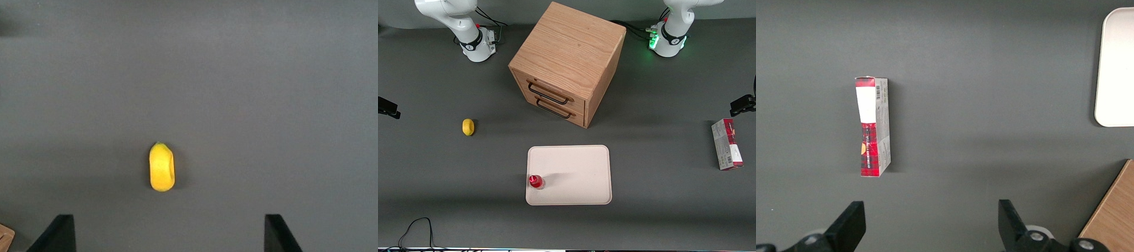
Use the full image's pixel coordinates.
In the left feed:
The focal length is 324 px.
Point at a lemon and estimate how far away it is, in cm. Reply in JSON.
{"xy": [162, 166], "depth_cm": 55.0}
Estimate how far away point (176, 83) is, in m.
0.578
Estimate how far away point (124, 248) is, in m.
0.628
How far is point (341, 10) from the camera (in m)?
0.563
